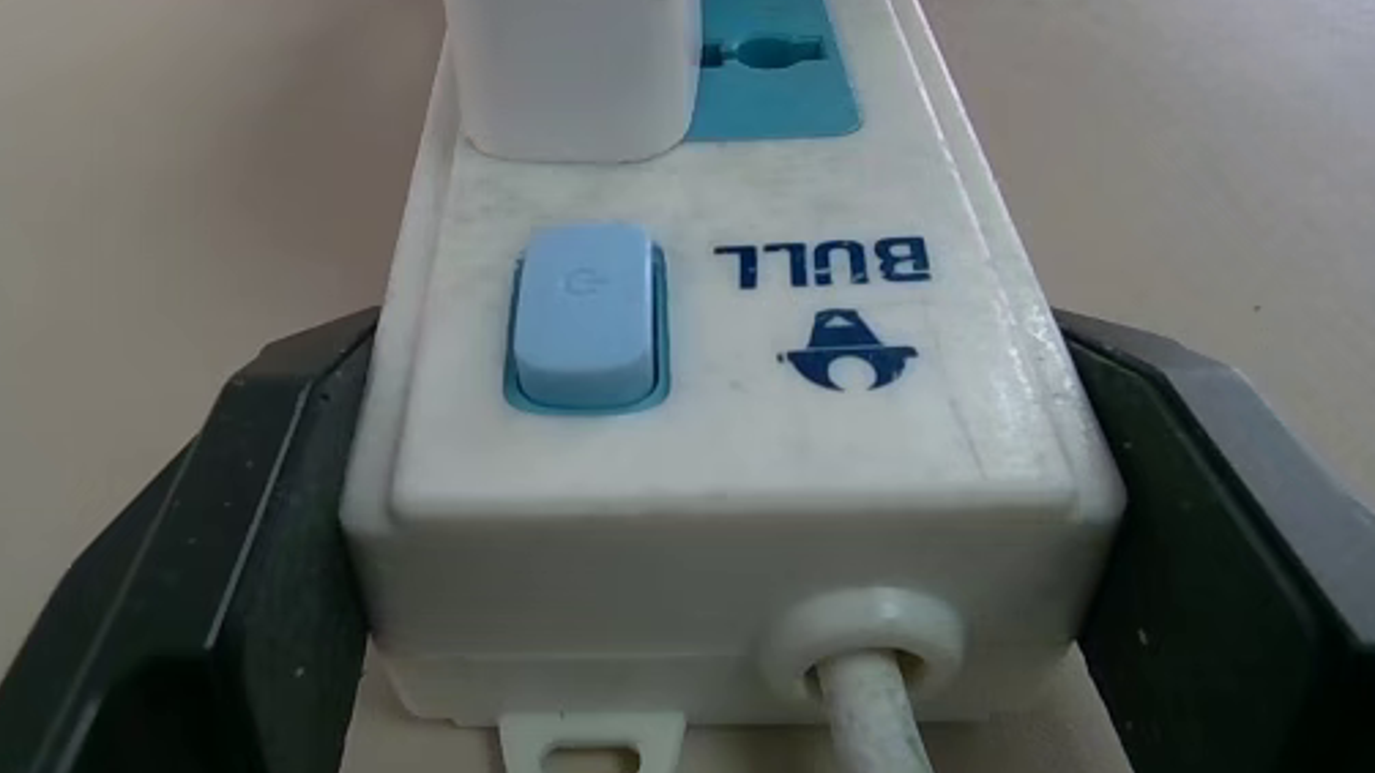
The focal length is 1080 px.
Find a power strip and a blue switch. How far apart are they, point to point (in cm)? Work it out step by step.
Power strip: at (733, 372), depth ≈ 8.8 cm
Blue switch: at (583, 326), depth ≈ 8.8 cm
Difference across the image ≈ 1.3 cm
Depth difference = 8.8 − 8.8 = 0.0 cm
Straight-line distance = √(difference across the image² + depth difference²) = √(1.3² + 0.0²) = 1.3 cm
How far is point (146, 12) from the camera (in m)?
0.214
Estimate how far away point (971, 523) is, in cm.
7.8
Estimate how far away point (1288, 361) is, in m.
0.131
